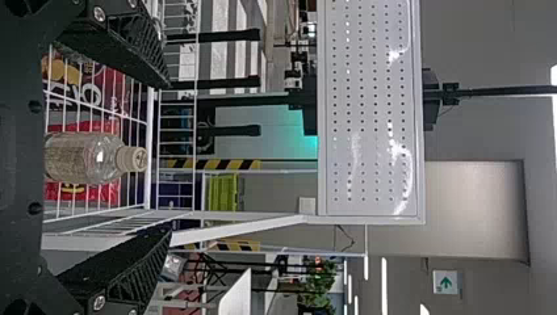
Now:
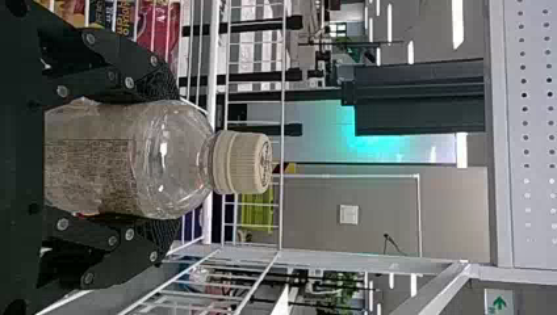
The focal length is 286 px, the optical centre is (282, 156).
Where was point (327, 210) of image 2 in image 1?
[287, 202]
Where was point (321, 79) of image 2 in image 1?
[298, 79]
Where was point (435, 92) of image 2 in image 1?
hidden
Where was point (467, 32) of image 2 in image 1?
[422, 40]
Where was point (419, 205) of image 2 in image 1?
hidden
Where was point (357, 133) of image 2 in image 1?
[306, 133]
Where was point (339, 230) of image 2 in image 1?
hidden
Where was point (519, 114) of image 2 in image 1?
[331, 126]
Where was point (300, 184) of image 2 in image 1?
[262, 179]
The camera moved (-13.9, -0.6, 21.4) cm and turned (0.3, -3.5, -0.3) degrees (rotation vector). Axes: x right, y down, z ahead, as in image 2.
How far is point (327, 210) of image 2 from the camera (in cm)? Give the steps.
In image 1: (287, 202)
Lens distortion: small
With the camera's turn undone = (287, 202) rotated by (-0.3, 3.5, 0.3) degrees = (304, 204)
Disparity in x = 304 − 327 = -23 px
Pixels from centre = 304 − 282 = 22 px
Depth = (focal length × move right − pixels from centre × move ahead) / disparity = (286 × (-13.9) − 22 × 21.4) / (-23) = (-3975.4 − 470.8) / (-23) = -4446.2 / (-23) = 193.3 cm
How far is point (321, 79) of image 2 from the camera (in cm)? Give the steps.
In image 1: (298, 79)
Lens distortion: small
With the camera's turn undone = (298, 79) rotated by (-0.3, 3.5, 0.3) degrees = (316, 80)
Disparity in x = 316 − 321 = -5 px, too small to triangulate
Estimated depth ≈ 822.0 cm
